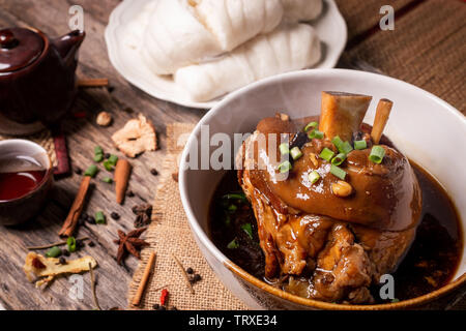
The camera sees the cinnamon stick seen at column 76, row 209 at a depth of 58.7 cm.
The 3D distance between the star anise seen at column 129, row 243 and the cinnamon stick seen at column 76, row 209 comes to 5.9 cm.
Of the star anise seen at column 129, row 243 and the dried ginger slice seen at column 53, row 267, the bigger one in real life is the dried ginger slice.
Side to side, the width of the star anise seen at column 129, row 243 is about 2.4 cm.
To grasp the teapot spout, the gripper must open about 2.8 cm.
